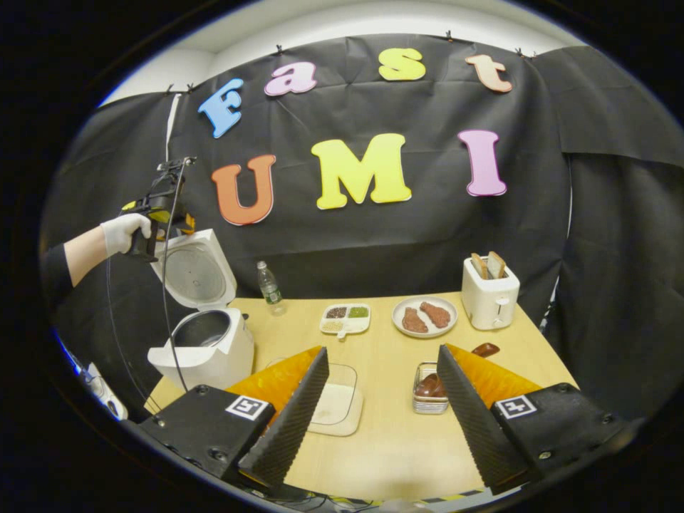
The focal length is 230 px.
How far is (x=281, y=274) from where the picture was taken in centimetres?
96.3

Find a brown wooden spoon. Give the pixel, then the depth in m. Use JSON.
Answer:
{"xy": [485, 349], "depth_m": 0.441}

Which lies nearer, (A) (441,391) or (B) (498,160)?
(A) (441,391)

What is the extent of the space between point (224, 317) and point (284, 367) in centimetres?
54.8

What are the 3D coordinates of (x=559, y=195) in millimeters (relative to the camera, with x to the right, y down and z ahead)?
(935, -324, 634)

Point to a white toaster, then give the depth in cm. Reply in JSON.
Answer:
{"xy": [489, 300], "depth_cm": 48.2}

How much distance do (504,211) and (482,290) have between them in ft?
1.606

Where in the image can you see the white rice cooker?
(204, 353)

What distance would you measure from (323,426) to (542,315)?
3.949ft

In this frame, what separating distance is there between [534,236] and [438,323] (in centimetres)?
64.6

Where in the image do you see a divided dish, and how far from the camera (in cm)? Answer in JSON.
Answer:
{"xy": [345, 318], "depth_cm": 72.2}

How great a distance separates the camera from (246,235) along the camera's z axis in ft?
3.030

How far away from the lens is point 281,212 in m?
0.880

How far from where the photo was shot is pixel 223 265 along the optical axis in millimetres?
525

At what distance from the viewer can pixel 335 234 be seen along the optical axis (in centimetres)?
88.3

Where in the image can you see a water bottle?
(269, 287)

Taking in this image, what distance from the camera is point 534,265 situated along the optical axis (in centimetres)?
76.7

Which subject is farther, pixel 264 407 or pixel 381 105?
pixel 381 105

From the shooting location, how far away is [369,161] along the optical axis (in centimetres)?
78.6

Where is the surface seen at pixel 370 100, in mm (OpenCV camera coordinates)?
(75, -700, 705)

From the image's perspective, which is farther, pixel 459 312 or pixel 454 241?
pixel 454 241

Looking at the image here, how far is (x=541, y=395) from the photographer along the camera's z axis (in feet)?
0.151

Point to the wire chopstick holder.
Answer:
(429, 405)
